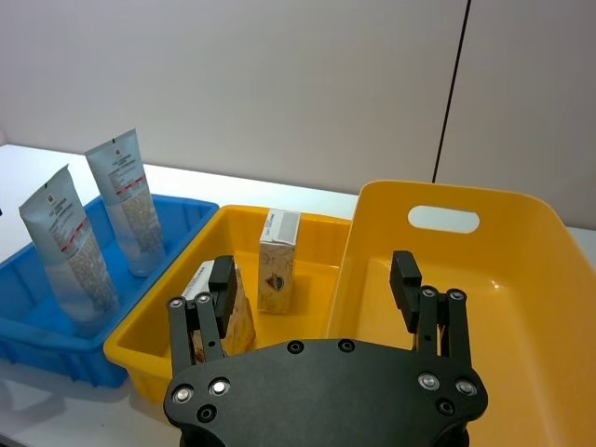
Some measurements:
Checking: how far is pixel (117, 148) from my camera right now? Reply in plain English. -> Pixel (117, 148) lies at roughly 37.9 cm from the camera.
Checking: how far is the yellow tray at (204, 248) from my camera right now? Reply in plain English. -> The yellow tray at (204, 248) lies at roughly 42.2 cm from the camera.
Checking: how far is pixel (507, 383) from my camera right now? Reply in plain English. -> Pixel (507, 383) lies at roughly 34.6 cm from the camera.
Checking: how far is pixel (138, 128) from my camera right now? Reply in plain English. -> Pixel (138, 128) lies at roughly 68.6 cm from the camera.
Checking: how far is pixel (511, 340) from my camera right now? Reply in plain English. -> Pixel (511, 340) lies at roughly 38.7 cm from the camera.
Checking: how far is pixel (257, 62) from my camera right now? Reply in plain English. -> Pixel (257, 62) lies at roughly 56.3 cm from the camera.
